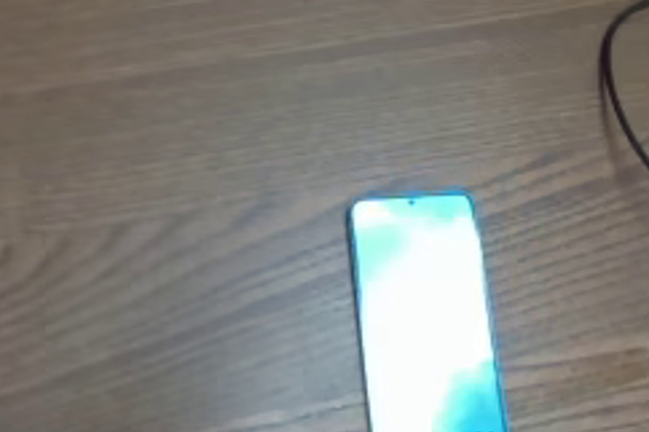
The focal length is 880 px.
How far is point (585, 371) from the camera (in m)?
0.511
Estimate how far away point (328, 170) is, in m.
0.521
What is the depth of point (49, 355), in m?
0.463
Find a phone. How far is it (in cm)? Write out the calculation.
Position in the image: (422, 296)
Edges: (359, 342), (489, 326)
Apparent size = sqrt((489 - 359)**2 + (342 - 326)**2) = 131 px
Real size ~ 7.5 cm
Distance = focal length * real size / apparent size = 880 * 7.5 / 131 = 50.4 cm
